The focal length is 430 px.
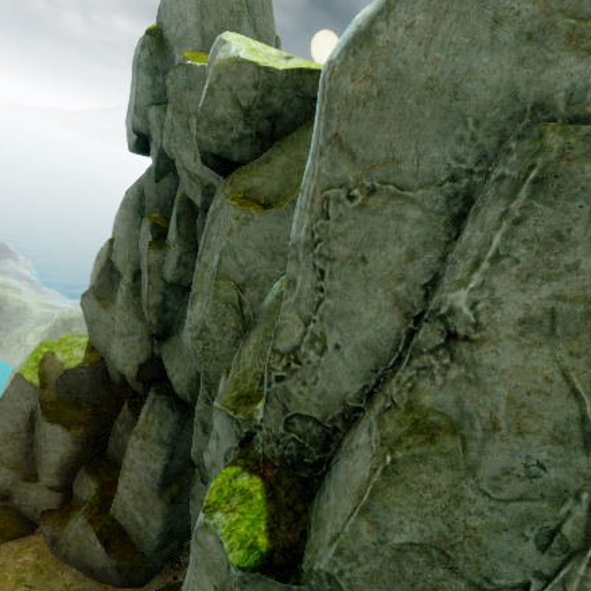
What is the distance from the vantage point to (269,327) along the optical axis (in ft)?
13.8

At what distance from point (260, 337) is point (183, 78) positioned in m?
7.15

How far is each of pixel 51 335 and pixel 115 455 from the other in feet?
122

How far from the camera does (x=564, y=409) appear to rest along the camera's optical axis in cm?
216

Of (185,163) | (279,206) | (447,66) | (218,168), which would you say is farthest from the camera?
(185,163)

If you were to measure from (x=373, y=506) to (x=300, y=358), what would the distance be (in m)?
1.27

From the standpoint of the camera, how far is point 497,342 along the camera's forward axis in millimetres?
2322

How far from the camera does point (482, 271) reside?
2360 mm

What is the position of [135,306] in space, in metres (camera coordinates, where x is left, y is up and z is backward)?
(5.31, -0.43, -14.69)

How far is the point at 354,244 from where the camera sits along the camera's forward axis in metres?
3.16

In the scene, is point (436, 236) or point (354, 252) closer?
point (436, 236)

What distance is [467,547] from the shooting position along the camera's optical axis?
2349 millimetres

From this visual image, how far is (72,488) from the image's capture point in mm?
16501

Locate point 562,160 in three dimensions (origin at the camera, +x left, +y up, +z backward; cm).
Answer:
(-137, 68, -221)

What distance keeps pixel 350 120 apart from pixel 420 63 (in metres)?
0.55

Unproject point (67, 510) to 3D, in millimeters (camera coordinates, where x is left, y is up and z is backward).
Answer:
(8555, -8171, -15994)

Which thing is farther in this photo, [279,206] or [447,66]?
[279,206]

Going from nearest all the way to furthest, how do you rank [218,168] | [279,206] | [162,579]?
[279,206]
[218,168]
[162,579]

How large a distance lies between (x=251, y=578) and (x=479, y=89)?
3.52m

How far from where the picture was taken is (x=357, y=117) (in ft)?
10.1

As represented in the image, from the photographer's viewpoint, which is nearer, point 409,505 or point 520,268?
point 520,268

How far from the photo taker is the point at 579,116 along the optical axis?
240cm

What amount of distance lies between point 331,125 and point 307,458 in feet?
8.35
